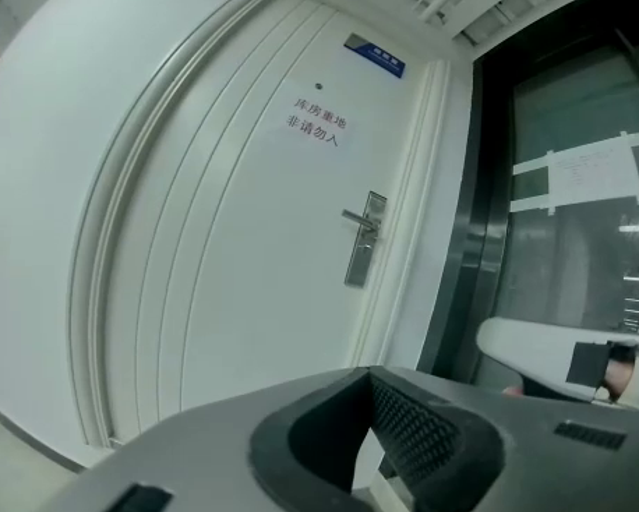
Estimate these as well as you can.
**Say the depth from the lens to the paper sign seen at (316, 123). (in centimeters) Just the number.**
67.4

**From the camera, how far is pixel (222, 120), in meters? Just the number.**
0.613

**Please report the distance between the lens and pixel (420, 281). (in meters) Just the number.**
0.720

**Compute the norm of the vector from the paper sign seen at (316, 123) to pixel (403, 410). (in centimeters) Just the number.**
80.1

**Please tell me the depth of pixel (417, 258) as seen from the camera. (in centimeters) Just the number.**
71.7

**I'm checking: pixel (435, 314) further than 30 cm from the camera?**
Yes

